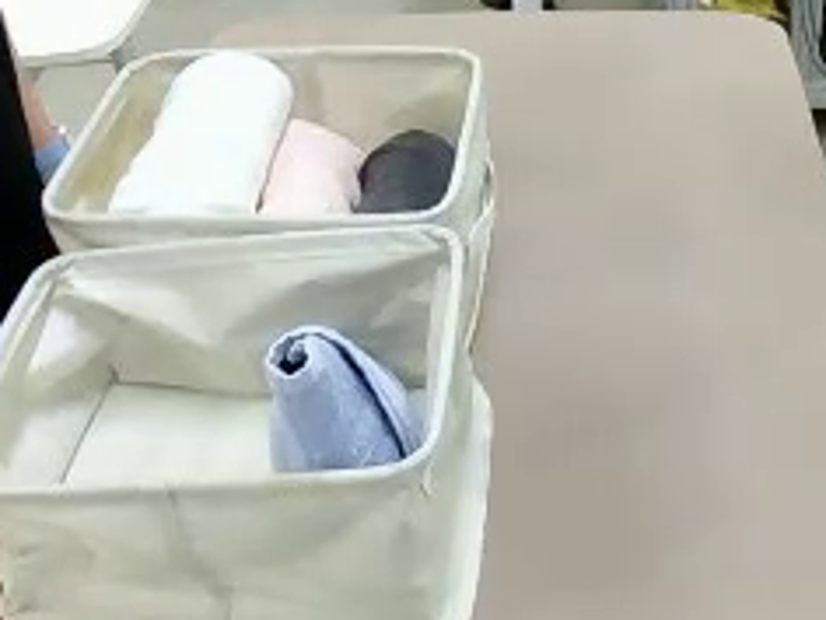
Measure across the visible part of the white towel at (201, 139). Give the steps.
Actual span ≈ 8.7 cm
Opposite edges: (154, 122), (269, 164)
Apparent span = √((269 - 154)² + (164 - 122)²) = 122 px
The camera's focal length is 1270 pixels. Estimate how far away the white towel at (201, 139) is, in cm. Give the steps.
Depth = focal length × actual span / apparent span = 1270 × 8.7 / 122 = 90.6 cm
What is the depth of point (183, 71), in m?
0.942
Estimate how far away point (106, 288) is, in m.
0.797
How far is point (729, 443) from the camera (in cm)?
78.8
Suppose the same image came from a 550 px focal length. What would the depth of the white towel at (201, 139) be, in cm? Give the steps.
Depth = focal length × actual span / apparent span = 550 × 8.7 / 122 = 39.2 cm
